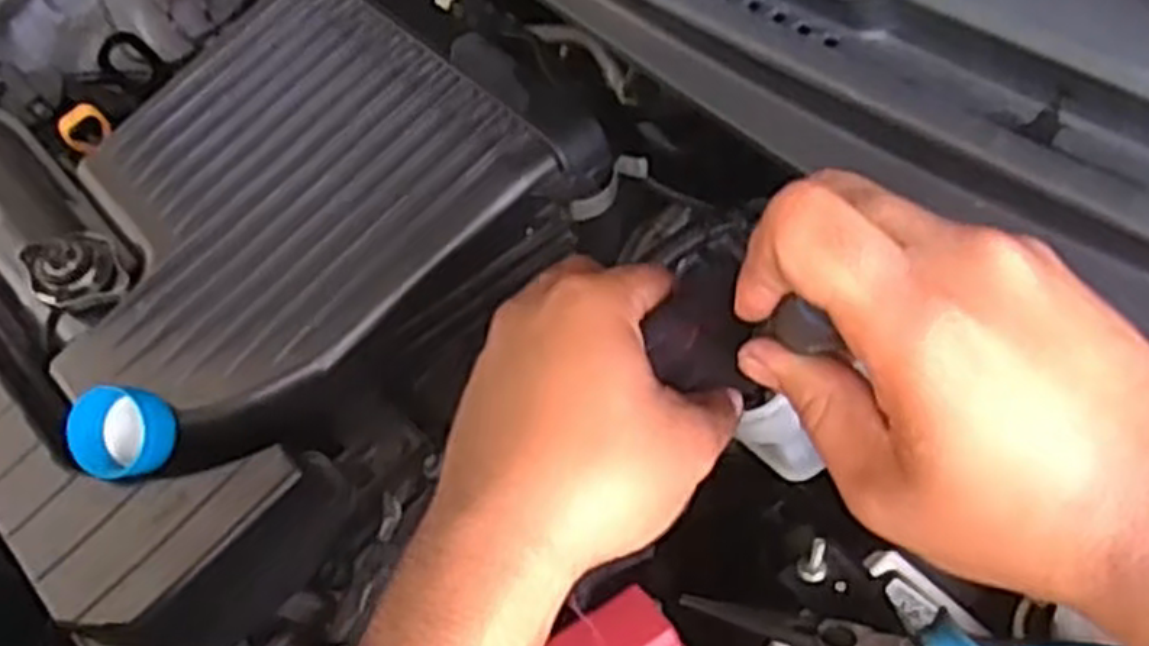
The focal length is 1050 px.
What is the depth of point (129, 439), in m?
0.457
